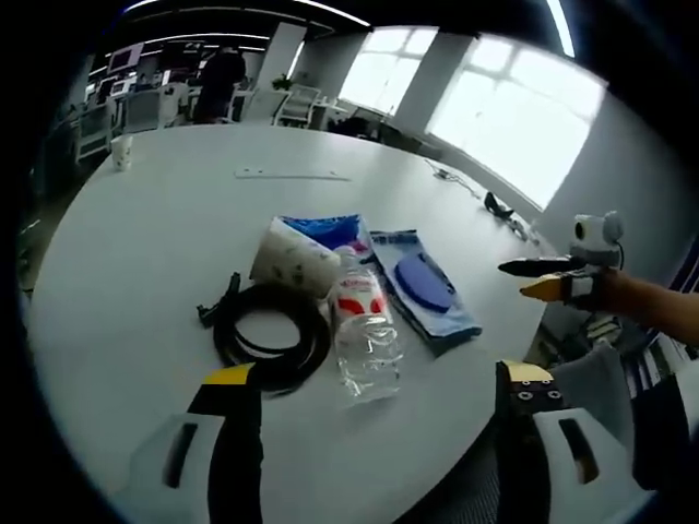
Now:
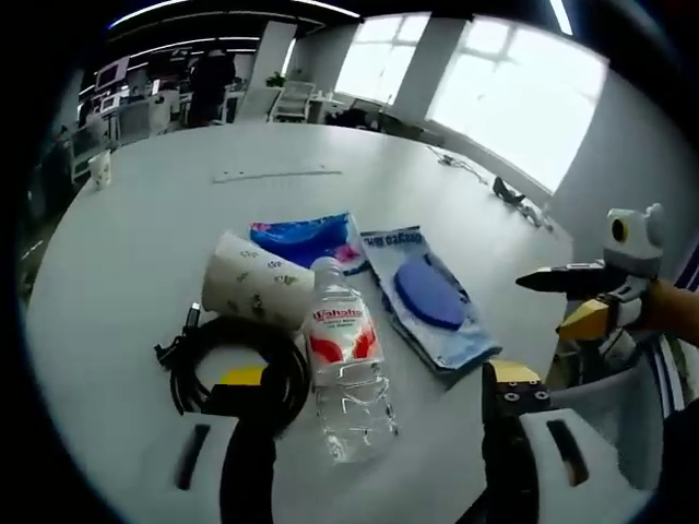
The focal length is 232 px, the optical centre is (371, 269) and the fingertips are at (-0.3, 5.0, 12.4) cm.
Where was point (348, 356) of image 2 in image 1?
[368, 313]
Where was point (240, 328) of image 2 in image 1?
[274, 295]
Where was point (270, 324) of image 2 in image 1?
[304, 290]
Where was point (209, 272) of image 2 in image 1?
[264, 242]
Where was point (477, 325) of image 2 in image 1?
[461, 311]
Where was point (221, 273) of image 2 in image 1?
[274, 244]
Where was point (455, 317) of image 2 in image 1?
[444, 302]
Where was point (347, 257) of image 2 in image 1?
[357, 250]
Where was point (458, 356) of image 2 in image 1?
[445, 329]
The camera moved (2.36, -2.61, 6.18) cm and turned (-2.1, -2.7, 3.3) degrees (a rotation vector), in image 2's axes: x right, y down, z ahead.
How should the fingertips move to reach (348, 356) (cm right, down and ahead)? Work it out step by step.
In image 1: (368, 313)
Lens distortion: too large to triangulate
Depth ≈ 14.1 cm
Right of the camera ≈ -1.4 cm
Down from the camera ≈ 5.6 cm
Offset = (right, down, depth) - fingertips = (-1.4, 5.6, 14.1) - (-0.3, 5.0, 12.4) = (-1.1, 0.6, 1.7) cm
Between the fingers? no
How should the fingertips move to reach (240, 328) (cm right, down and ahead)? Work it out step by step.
In image 1: (274, 295)
Lens distortion: too large to triangulate
Depth ≈ 17.2 cm
Right of the camera ≈ -11.2 cm
Down from the camera ≈ 5.1 cm
Offset = (right, down, depth) - fingertips = (-11.2, 5.1, 17.2) - (-0.3, 5.0, 12.4) = (-10.9, 0.1, 4.8) cm
Between the fingers? no
